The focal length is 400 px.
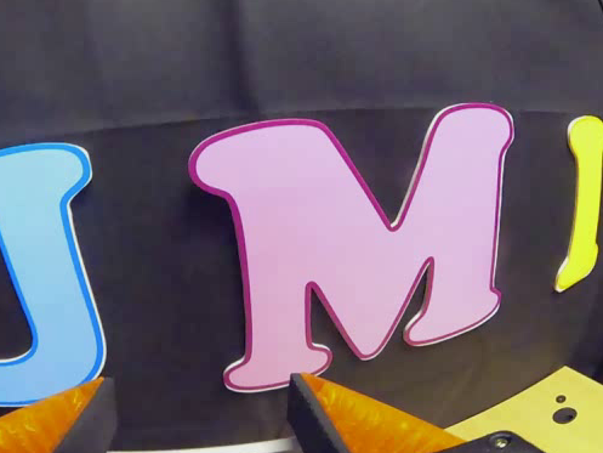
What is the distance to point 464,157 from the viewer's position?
0.40 m

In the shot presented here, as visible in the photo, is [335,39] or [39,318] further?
[335,39]

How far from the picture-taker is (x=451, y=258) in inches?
16.68

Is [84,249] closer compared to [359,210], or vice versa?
[84,249]

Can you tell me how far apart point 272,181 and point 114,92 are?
0.15m

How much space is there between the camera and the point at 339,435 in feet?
0.33

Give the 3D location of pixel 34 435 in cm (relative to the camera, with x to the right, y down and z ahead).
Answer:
(-7.1, 7.2, 7.7)

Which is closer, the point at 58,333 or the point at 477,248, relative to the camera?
the point at 58,333

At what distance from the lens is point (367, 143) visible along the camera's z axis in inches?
13.90

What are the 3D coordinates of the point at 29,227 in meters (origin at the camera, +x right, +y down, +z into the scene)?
(-0.216, 0.003, 0.256)

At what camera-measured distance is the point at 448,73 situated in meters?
0.38

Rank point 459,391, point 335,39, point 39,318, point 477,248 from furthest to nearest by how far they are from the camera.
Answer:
point 459,391, point 477,248, point 335,39, point 39,318

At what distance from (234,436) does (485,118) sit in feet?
1.67

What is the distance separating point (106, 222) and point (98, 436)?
0.720ft

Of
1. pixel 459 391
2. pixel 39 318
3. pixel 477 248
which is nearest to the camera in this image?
pixel 39 318

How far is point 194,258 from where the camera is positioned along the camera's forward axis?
0.32 metres

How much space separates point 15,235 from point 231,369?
0.825 feet

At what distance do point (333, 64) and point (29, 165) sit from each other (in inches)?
11.09

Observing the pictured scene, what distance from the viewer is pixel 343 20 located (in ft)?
1.06

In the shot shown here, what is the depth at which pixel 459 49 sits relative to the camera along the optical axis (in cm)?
37.8

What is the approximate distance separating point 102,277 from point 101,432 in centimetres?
21.3

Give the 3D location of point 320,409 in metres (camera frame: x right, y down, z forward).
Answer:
(0.010, 0.069, 0.117)

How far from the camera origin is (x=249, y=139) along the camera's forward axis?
308 millimetres
